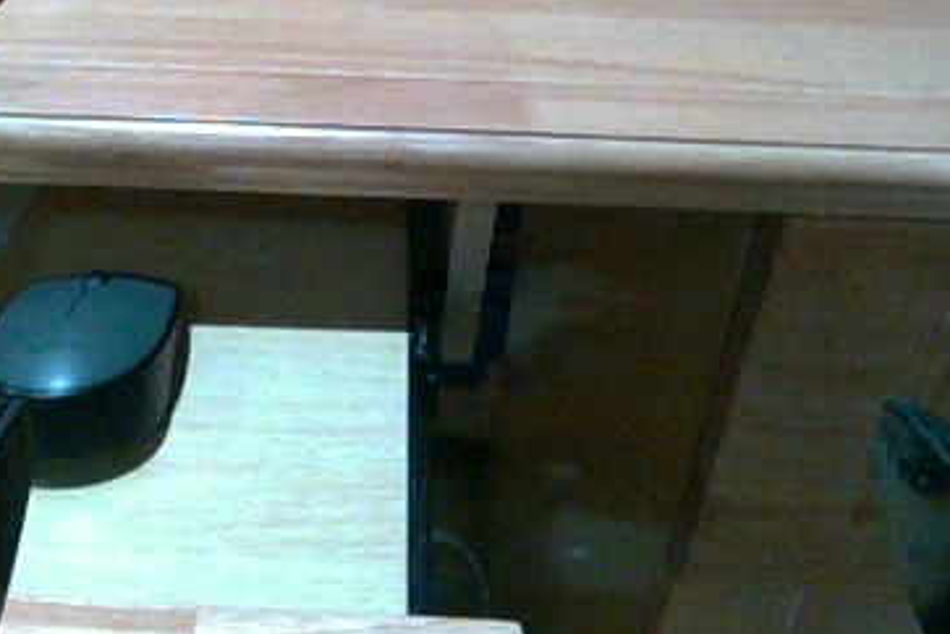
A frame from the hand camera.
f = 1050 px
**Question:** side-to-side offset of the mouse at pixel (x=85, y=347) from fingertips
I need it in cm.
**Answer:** 8.0 cm left

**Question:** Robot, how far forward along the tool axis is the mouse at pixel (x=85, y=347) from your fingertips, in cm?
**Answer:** 15.2 cm

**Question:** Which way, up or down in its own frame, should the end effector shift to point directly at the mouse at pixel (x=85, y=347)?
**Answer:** down

